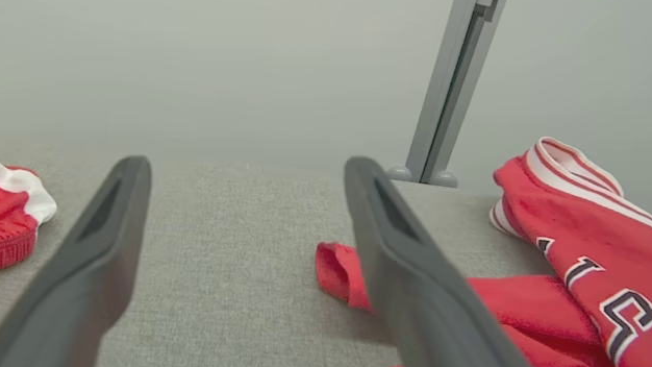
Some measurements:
Tell me how far into the scene the spot at [255, 137] sits, measured from the camera. Answer in m. No need to be exact.
Roughly 0.75 m from the viewpoint.
Which is closest to the camera between the spot at [558, 219] and the spot at [590, 95]?
the spot at [558, 219]
Checking: how far is the spot at [542, 64] from my camera right now? Answer in m. No need to be exact.
0.74 m.
